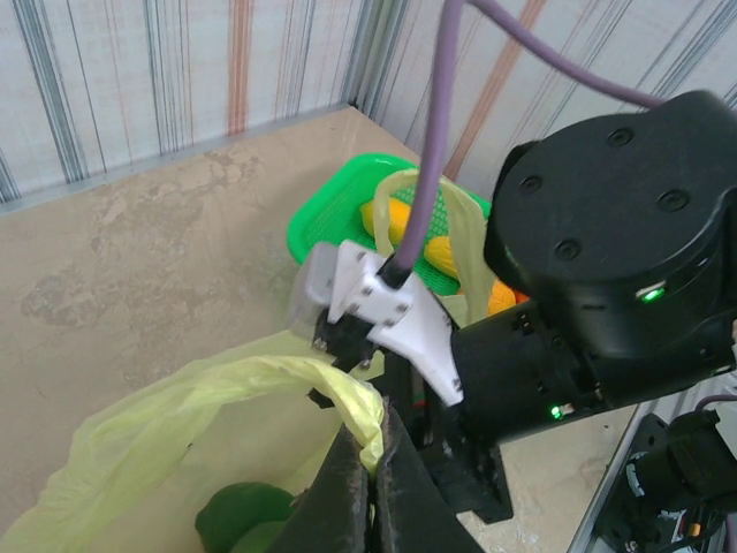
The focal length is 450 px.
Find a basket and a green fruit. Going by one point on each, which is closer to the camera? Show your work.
Basket: pixel (328, 218), depth ≈ 59.3 cm
Green fruit: pixel (238, 507), depth ≈ 35.1 cm
Comparison: 35.1 < 59.3
Closer to the camera: green fruit
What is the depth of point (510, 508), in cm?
20.0
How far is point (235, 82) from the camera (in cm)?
71.6
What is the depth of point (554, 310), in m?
0.146
